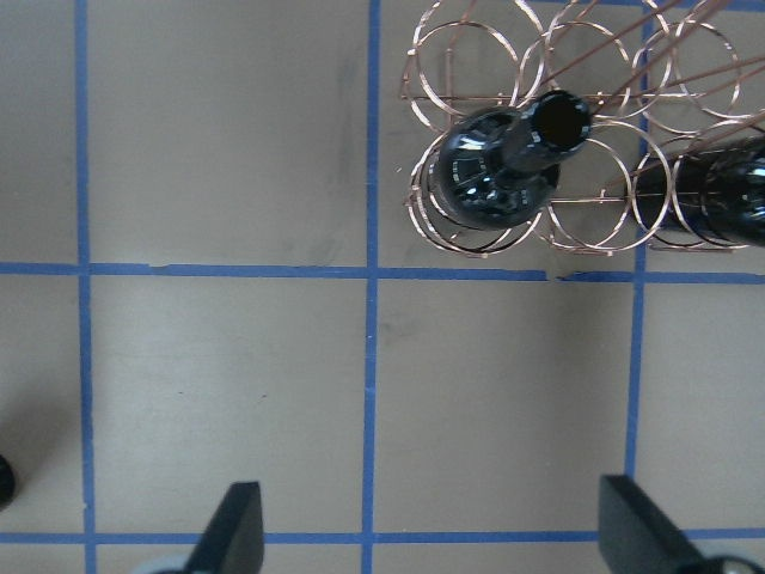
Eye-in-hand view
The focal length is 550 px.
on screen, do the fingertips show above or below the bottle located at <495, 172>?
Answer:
The fingertips appear below the bottle located at <495, 172> in the 2D image.
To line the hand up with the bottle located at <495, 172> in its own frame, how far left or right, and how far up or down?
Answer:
To center the bottle located at <495, 172> on the tool axis, the gripper moves 4.5 cm right and 10.6 cm up.
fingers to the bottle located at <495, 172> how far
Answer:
The bottle located at <495, 172> sits 18.2 cm from the gripper's fingertips.
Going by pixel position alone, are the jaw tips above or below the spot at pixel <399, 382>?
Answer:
The jaw tips appear below the spot at pixel <399, 382> in the picture.
